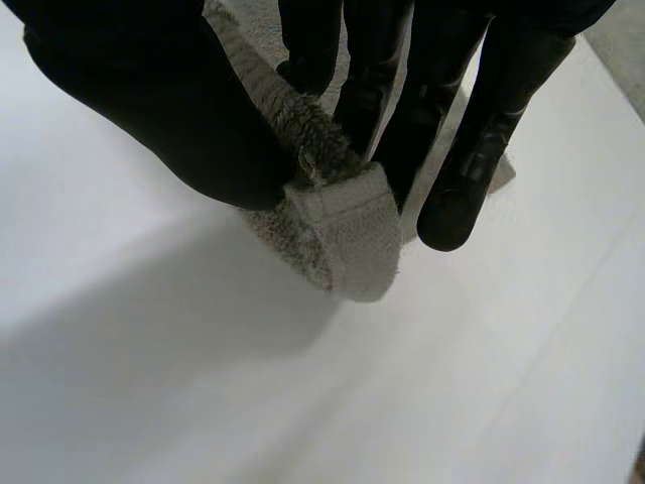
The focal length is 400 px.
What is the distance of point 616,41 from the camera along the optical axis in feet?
1.948

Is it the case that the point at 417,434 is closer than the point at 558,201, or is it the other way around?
the point at 417,434

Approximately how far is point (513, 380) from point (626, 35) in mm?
583

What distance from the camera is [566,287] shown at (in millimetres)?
368

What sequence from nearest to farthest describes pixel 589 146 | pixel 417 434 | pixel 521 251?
pixel 417 434 → pixel 521 251 → pixel 589 146

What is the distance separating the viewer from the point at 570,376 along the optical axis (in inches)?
13.26

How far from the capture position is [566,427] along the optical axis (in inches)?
12.59

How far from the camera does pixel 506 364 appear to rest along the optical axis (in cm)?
30.5

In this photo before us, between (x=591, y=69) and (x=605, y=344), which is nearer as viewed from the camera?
(x=605, y=344)

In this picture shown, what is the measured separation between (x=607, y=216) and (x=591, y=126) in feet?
0.471

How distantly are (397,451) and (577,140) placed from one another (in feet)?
1.447

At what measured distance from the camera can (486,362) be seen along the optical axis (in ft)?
0.974

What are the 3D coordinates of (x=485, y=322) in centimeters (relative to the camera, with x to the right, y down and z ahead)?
(13.0, 6.5, 30.8)

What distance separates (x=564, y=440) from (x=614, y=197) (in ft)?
1.009

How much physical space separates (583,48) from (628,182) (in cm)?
23.6

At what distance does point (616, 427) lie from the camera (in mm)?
348

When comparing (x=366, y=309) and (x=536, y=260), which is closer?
(x=366, y=309)

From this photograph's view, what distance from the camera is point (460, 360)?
0.286 meters

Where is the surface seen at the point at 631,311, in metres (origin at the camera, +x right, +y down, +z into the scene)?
(0.325, 0.075, 0.409)

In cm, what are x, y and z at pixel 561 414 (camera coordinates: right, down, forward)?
(19.8, 14.3, 32.0)

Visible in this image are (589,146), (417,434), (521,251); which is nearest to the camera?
(417,434)

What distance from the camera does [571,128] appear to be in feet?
1.608
